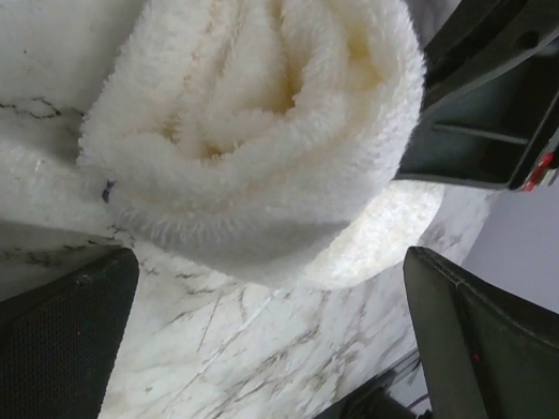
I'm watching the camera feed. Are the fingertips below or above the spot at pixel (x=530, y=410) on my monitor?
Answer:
above
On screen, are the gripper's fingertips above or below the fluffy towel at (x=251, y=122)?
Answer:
below
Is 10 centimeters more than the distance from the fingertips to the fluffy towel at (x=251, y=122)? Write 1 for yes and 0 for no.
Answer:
1
